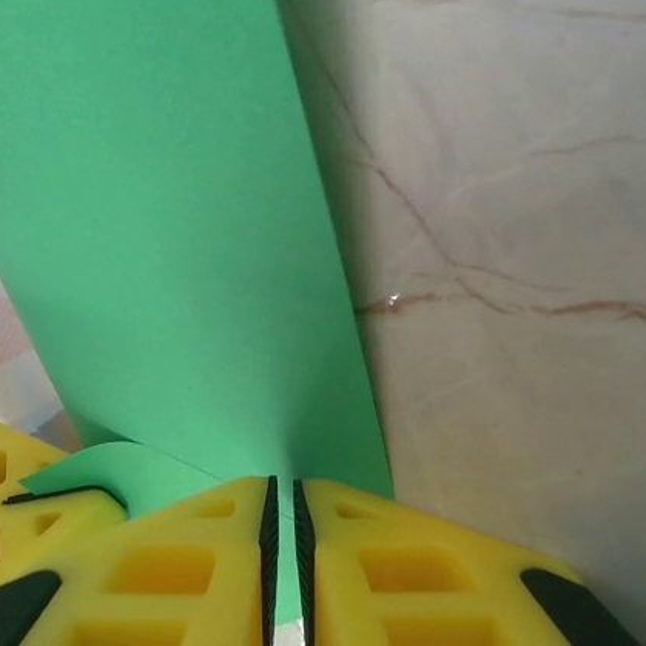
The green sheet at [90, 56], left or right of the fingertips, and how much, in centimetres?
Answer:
For the green sheet at [90, 56]: 2.6 centimetres to the left.
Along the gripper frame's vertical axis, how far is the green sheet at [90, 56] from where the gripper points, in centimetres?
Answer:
For the arm to point straight at the green sheet at [90, 56], its up/down shift in gripper coordinates is 6.4 centimetres up.
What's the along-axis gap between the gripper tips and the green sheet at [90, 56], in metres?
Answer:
0.014 metres forward.
